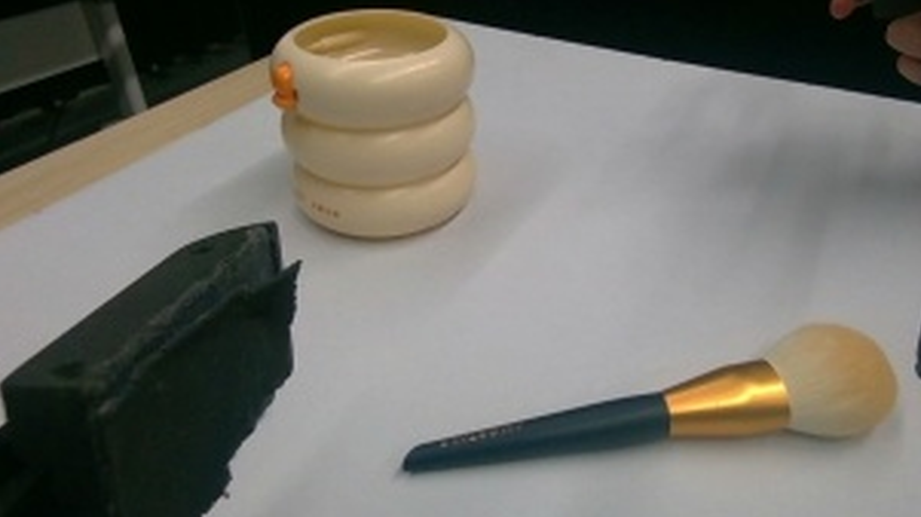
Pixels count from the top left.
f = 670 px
If the camera rolled a full turn around its lens axis, which side of the image would the gold ferrule be on, left or right?
[a] right
[b] left
Answer: [a] right
If the gold ferrule gets towed away from the middle of the image, which side goes last, right or left?
[a] left
[b] right
Answer: [a] left
